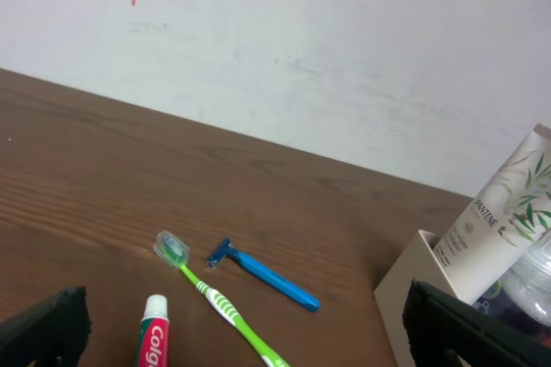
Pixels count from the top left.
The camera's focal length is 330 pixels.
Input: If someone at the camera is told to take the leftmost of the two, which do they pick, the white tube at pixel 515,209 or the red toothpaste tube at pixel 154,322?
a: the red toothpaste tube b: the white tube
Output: a
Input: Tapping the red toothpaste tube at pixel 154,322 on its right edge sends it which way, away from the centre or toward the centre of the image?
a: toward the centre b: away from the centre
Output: b
